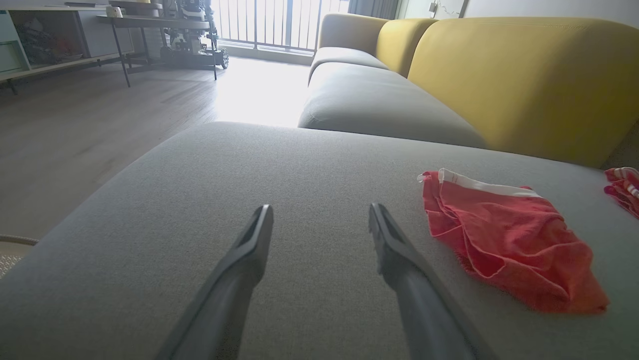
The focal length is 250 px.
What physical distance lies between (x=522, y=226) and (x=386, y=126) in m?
0.500

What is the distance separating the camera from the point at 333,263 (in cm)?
23.4

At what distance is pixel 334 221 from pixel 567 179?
1.504 feet

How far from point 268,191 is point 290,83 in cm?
213.4

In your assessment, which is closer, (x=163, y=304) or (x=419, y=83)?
(x=163, y=304)

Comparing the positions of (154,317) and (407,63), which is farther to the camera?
(407,63)

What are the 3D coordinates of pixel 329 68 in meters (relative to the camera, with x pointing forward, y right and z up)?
(1.243, 0.057, 0.524)

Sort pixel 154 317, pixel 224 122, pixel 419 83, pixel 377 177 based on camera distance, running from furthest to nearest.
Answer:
pixel 419 83
pixel 224 122
pixel 377 177
pixel 154 317

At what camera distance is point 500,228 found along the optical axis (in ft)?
0.785

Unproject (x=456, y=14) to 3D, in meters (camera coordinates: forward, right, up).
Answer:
(1.536, 0.896, 1.018)

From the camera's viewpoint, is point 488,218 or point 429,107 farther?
point 429,107

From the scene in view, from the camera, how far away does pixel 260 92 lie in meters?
1.937

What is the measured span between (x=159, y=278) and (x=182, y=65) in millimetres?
2681

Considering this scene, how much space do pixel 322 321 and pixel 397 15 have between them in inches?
127.82

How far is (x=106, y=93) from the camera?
156.2 centimetres

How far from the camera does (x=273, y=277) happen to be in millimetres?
217

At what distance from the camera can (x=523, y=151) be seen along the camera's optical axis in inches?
26.30

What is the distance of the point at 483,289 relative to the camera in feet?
0.749

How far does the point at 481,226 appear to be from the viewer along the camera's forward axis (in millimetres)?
234

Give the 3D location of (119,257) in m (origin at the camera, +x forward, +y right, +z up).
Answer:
(0.224, -0.189, -0.082)

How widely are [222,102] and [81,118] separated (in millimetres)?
754

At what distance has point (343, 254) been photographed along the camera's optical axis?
0.243 meters

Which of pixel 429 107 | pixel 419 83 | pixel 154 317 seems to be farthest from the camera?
pixel 419 83
